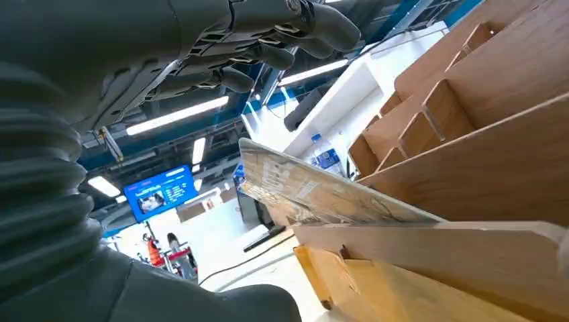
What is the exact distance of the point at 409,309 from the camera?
0.096 metres

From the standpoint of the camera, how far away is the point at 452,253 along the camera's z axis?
0.215ft

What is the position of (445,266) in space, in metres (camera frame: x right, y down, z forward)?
(0.038, 0.025, 0.070)

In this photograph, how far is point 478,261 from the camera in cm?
5.9

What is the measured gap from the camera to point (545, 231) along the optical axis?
0.147 feet

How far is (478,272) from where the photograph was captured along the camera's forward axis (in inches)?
2.38

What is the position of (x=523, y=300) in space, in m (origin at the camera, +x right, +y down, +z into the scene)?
(0.044, 0.026, 0.053)

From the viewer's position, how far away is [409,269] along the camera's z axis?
0.086 meters

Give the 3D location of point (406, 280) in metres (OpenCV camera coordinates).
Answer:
(0.036, 0.037, 0.089)

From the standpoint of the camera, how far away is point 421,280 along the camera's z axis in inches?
3.18

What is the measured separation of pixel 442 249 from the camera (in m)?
0.068

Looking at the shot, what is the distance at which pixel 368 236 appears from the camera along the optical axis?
101mm

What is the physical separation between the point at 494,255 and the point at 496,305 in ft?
0.044
